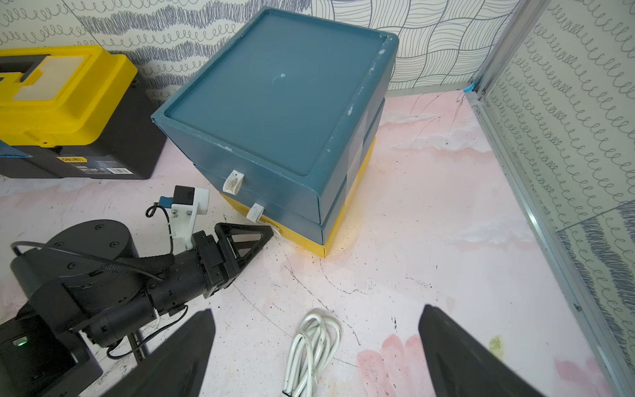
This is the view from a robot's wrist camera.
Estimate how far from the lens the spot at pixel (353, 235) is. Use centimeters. 38.3 centimeters
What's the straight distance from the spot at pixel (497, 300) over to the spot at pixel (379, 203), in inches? 8.4 inches
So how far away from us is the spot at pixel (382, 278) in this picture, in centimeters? 34.9 centimeters
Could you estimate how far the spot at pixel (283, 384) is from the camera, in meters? 0.300 meters
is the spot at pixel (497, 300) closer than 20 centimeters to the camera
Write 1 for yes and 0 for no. 0
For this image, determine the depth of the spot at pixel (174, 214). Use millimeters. 286 millimeters
